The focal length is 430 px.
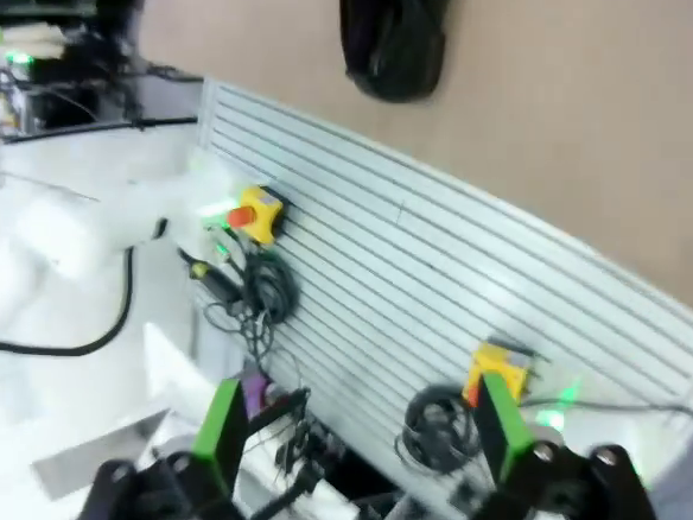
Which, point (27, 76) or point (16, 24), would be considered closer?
point (16, 24)

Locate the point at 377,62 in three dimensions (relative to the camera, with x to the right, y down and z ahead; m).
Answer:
(0.027, -0.170, 0.345)

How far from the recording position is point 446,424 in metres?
0.634

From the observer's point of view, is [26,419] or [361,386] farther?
[26,419]

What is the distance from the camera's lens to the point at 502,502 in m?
0.076

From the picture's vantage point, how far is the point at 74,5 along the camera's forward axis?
129.9 centimetres

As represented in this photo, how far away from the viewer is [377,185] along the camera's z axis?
64.7 centimetres

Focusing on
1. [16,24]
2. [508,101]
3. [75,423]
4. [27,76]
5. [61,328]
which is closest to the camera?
[508,101]

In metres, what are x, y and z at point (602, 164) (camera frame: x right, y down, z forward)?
(0.223, -0.084, 0.325)

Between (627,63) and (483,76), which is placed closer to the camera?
(627,63)

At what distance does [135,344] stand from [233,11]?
77.25 inches

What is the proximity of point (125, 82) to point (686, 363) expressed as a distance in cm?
323.8

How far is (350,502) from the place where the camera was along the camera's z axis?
74.9 centimetres

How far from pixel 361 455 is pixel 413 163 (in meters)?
0.588

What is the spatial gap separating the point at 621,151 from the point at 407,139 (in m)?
0.219

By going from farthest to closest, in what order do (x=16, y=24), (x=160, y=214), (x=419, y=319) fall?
(x=16, y=24) → (x=160, y=214) → (x=419, y=319)

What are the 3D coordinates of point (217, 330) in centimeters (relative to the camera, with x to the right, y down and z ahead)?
(-31.3, 17.1, 101.0)

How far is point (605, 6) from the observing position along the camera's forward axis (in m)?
0.278

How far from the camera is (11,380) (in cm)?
154.9

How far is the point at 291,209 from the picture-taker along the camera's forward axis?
0.775m

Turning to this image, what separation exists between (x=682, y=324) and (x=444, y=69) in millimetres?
413

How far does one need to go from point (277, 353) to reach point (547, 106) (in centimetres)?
73.7

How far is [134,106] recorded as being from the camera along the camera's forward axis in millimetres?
2534
